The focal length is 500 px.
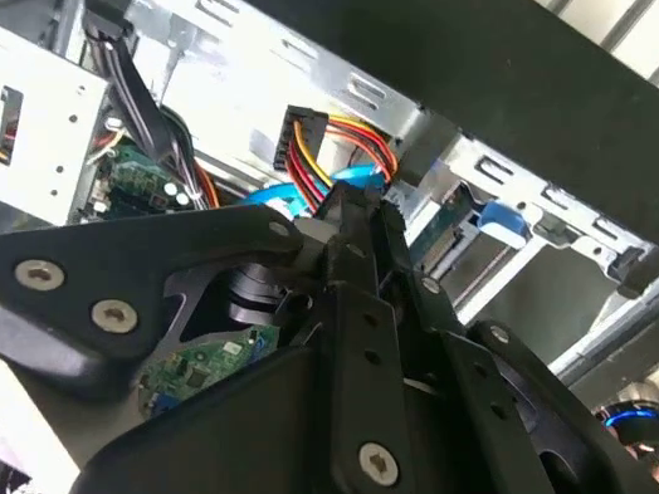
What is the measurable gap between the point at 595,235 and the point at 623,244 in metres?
0.010

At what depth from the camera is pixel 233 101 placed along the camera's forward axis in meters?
0.317

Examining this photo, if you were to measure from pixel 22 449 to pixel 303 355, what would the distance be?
0.042m

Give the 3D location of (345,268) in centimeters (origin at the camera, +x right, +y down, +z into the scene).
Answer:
(0.3, 0.5, 11.0)

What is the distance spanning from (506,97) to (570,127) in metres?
0.021

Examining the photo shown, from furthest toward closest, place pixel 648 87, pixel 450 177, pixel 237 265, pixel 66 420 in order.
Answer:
pixel 450 177
pixel 648 87
pixel 237 265
pixel 66 420

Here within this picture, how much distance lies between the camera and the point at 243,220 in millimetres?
107

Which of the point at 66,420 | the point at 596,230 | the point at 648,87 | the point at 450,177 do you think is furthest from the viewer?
the point at 450,177

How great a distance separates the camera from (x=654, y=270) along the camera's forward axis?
17.1 cm

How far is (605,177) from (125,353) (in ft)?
0.455

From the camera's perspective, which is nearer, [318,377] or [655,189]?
[318,377]

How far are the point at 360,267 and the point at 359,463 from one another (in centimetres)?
5.6

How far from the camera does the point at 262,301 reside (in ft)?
0.357

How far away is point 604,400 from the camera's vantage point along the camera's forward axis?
0.656ft

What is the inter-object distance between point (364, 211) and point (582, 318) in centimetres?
11.5

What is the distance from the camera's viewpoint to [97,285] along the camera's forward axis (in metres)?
0.073

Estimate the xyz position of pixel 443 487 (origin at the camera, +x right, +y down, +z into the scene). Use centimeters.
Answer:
(1.7, 3.6, 7.4)

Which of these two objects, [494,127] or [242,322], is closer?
[242,322]

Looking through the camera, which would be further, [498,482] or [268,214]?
[268,214]

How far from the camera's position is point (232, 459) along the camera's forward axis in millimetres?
63

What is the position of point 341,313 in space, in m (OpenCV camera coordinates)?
(0.002, 0.012, 0.088)

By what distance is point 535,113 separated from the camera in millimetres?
136

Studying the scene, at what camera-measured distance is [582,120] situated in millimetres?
137
